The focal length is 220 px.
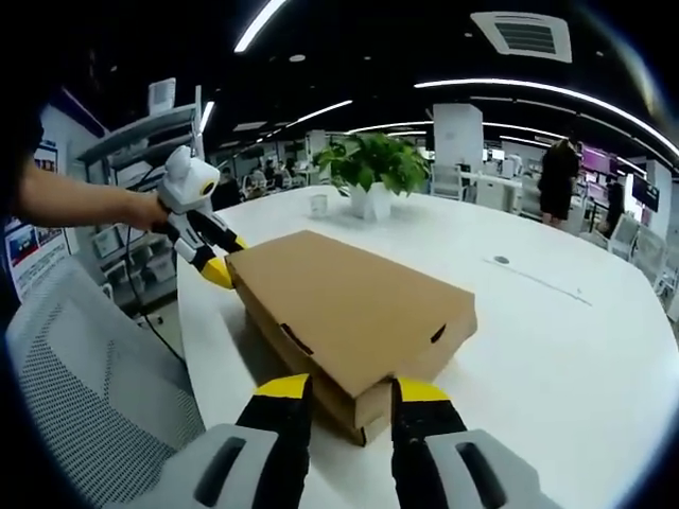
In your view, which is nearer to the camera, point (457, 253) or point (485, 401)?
point (485, 401)

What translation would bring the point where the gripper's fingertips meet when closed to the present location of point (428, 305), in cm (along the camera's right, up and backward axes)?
(4.6, 3.1, -2.9)

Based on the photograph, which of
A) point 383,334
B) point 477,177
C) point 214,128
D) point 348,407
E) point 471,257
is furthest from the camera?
point 214,128

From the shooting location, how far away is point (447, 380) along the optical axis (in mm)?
209

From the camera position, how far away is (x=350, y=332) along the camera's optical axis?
13.7 centimetres

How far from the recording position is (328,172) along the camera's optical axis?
67.7cm

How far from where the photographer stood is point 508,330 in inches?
10.05

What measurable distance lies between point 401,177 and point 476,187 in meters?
2.645

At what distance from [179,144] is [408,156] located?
3.465 m

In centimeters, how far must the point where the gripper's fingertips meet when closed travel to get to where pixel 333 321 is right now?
3.7

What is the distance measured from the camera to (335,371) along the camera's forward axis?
11.2 cm

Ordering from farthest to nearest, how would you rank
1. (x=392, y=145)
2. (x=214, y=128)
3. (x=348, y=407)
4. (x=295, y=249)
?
(x=214, y=128) → (x=392, y=145) → (x=295, y=249) → (x=348, y=407)

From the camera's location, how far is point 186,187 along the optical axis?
211mm

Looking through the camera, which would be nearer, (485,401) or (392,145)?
(485,401)

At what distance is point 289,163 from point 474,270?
19.690ft

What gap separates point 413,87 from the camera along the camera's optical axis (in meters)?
3.309

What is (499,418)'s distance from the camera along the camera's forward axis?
0.151 meters

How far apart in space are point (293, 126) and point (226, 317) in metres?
6.706

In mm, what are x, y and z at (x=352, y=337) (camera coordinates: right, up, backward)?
(2, -40, -133)

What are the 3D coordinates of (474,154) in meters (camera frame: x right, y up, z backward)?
(2.961, 2.794, -4.162)

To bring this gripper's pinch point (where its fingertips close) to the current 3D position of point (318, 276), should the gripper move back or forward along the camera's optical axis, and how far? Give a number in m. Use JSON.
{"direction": "forward", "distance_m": 0.072}

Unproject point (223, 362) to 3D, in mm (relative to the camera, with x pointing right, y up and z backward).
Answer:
(-167, -119, -247)

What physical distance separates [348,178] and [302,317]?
0.597 meters

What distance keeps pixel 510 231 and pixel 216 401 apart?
86.1 centimetres

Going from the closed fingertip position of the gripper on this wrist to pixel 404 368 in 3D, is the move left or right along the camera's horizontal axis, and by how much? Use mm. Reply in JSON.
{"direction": "right", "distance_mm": 20}

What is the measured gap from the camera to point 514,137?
410.7 cm

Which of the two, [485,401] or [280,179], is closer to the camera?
[485,401]
